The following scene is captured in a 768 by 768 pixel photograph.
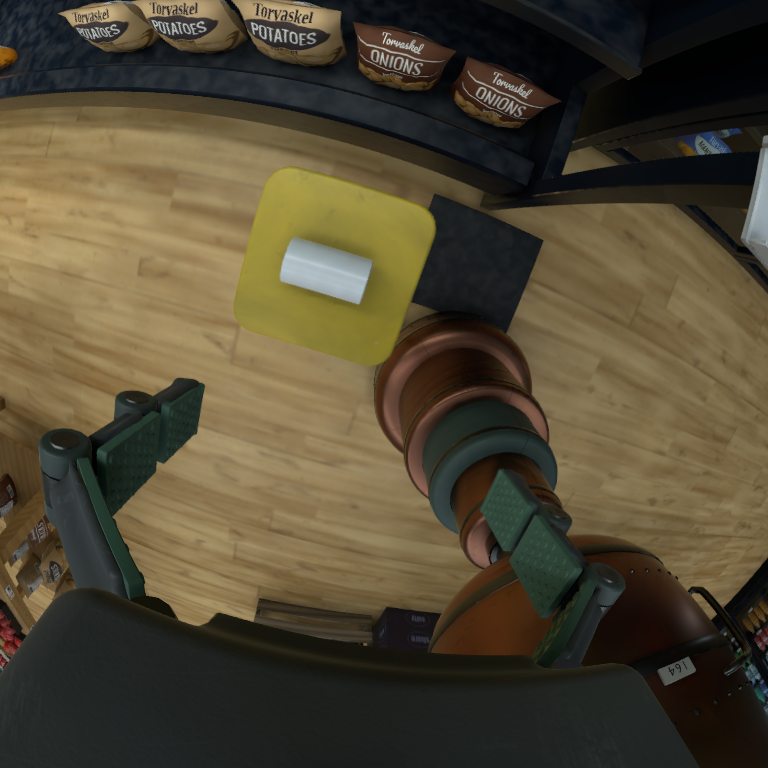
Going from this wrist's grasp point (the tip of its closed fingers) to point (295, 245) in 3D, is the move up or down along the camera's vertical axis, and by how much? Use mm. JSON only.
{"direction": "up", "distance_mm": 221}

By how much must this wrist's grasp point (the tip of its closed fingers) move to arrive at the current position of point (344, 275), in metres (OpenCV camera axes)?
(-0.039, -0.178, 0.339)

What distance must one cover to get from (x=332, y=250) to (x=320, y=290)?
59 mm

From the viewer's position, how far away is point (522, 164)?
718 mm

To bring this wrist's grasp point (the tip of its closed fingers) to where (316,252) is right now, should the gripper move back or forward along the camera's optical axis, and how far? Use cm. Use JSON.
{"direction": "forward", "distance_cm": 33.3}

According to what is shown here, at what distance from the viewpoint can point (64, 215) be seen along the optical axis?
3.373ft

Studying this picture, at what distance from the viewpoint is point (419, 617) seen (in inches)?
73.10

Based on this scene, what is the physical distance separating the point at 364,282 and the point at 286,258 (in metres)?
0.112

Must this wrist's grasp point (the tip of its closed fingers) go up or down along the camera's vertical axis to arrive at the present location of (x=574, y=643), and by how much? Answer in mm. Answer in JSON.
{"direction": "down", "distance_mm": 32}

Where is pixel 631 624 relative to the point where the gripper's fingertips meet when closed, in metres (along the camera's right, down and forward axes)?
(0.258, 0.205, 0.105)

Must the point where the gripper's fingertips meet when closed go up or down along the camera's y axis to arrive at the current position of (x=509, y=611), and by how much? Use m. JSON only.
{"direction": "down", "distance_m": 0.216}

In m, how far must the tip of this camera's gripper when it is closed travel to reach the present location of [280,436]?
1.321

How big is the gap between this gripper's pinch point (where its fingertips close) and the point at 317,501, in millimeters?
1483

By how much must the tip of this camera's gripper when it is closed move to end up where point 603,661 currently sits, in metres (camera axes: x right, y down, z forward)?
(0.214, 0.221, 0.078)

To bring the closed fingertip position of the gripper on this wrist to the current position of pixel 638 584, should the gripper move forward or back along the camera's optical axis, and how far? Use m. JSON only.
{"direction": "forward", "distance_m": 0.157}

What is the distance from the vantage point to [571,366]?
1345 millimetres

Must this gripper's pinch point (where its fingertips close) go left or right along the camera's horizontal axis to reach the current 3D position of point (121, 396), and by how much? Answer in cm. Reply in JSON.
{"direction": "left", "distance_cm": 7.6}

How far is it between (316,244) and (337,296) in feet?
0.264

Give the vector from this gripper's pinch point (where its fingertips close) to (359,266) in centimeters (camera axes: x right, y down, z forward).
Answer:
(-1.9, -19.1, 34.2)

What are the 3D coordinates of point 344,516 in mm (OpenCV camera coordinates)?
(-170, 571, 1588)
